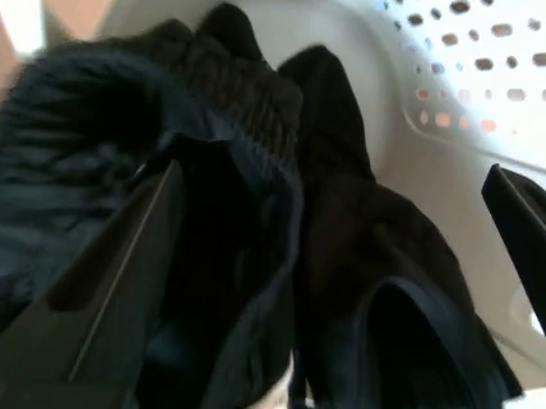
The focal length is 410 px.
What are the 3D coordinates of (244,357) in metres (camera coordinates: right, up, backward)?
(-0.014, -0.075, -0.206)

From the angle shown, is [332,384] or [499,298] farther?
[499,298]

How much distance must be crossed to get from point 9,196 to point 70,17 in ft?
1.250

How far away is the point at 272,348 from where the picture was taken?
0.225 meters

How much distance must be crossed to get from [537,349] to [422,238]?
0.125 metres

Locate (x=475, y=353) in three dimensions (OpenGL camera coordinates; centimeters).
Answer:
(14.8, -10.9, -29.4)

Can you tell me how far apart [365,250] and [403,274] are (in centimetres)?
4.1

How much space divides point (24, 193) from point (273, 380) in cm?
15.0

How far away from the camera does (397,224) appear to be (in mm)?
351

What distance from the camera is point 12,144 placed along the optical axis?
0.516 ft

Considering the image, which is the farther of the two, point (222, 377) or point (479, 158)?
point (479, 158)

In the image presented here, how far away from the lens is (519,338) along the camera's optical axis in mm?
327

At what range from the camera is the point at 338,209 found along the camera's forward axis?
368 millimetres

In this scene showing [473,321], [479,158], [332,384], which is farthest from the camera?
[479,158]

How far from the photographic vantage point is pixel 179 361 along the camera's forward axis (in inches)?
7.78

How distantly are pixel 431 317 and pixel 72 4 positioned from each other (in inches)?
19.03

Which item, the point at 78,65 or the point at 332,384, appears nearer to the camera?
the point at 78,65

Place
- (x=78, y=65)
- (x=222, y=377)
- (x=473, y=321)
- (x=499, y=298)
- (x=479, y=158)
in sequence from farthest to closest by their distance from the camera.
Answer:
(x=479, y=158) → (x=499, y=298) → (x=473, y=321) → (x=222, y=377) → (x=78, y=65)

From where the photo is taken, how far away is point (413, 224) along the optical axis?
35.1cm

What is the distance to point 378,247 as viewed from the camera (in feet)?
1.044

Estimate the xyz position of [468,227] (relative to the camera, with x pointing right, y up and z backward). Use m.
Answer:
(0.205, -0.024, -0.420)

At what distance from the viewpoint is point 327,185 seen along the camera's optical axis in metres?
0.394

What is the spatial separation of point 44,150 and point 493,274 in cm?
37.3
